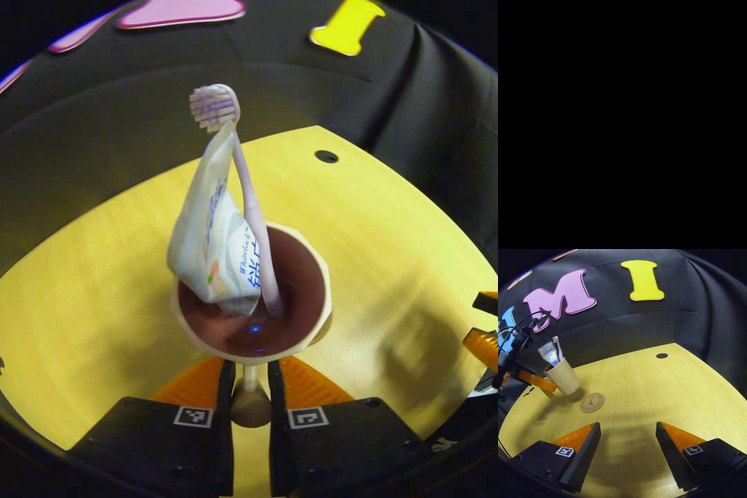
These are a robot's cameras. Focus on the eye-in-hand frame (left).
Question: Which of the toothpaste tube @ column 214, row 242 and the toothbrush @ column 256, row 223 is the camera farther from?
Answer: That's the toothbrush.

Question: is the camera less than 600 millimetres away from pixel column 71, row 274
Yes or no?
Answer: Yes

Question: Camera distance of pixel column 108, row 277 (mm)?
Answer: Estimated at 264 millimetres.

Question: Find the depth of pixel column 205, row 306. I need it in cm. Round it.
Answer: 12 centimetres or so.

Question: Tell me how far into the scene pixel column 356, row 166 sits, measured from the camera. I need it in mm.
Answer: 404 millimetres.

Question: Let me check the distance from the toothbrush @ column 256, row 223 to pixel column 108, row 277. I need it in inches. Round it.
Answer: It's about 10 inches.

